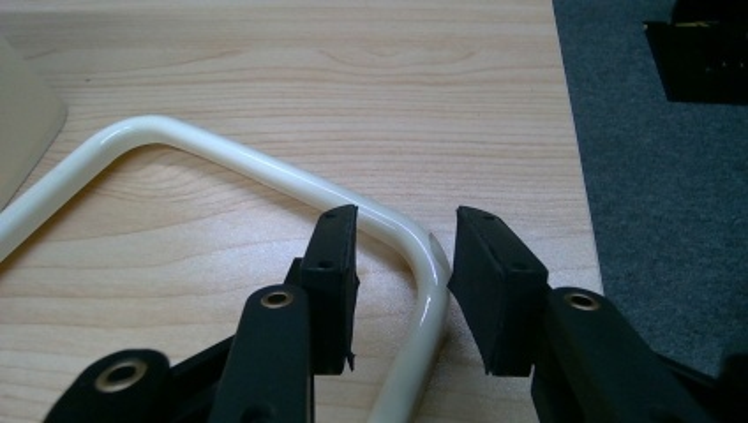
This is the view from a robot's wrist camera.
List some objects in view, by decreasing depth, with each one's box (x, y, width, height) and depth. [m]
- black metal part: [644, 0, 104, 104]; 1.046 m
- white bent metal tube: [0, 116, 450, 307]; 0.107 m
- black metal part: [448, 206, 101, 169]; 0.086 m
- black metal part: [288, 204, 72, 170]; 0.085 m
- black metal part: [44, 349, 127, 74]; 0.063 m
- black metal part: [543, 287, 170, 136]; 0.063 m
- black metal part: [208, 284, 106, 139]; 0.062 m

